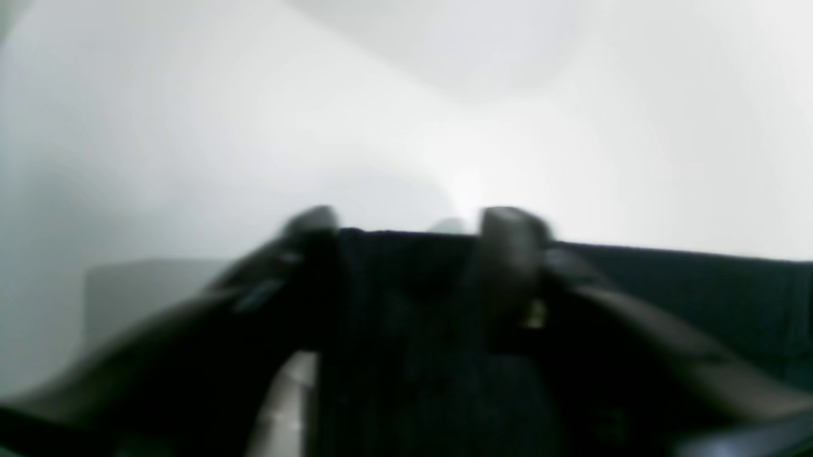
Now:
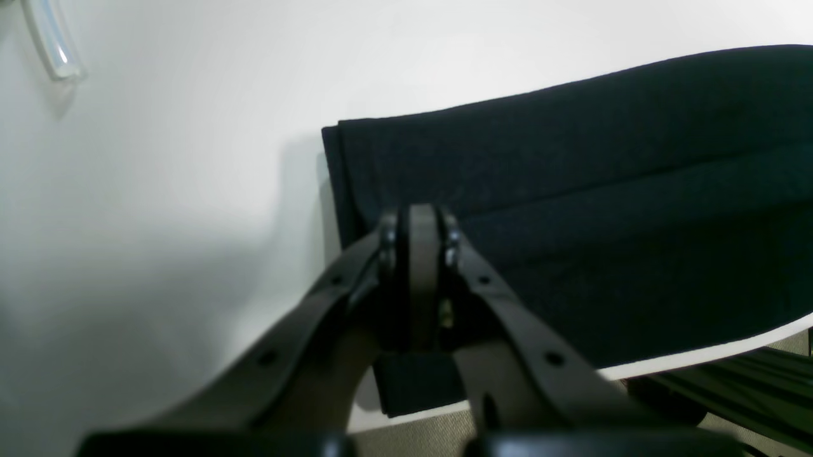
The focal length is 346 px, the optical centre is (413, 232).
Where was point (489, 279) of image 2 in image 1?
on the gripper
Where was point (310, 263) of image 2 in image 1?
out of view
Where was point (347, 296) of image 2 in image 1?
on the gripper
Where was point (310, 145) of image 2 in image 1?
out of view
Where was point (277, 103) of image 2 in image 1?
out of view
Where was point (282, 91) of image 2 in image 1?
out of view
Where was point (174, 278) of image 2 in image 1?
out of view
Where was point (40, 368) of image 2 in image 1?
out of view
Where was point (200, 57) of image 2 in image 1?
out of view
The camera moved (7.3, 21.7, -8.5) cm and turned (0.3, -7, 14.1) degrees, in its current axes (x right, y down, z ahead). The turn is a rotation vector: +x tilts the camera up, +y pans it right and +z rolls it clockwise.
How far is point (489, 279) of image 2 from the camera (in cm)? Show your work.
Match in image 1: it moves with the camera, so can't triangulate
Depth by eye ≈ 8.8 cm
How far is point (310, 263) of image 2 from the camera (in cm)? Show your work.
Match in image 1: out of view, so can't triangulate
Depth by eye ≈ 19.7 cm
